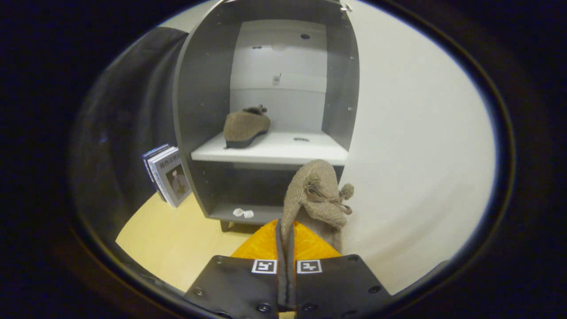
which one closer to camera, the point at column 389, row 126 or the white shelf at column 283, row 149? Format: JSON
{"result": "point at column 389, row 126"}
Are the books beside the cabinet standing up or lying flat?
The books are standing upright.
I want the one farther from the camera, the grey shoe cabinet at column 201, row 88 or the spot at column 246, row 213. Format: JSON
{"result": "spot at column 246, row 213"}
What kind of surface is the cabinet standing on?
A pale yellowish, wood-like surface
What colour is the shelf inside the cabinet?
The shelf is white.
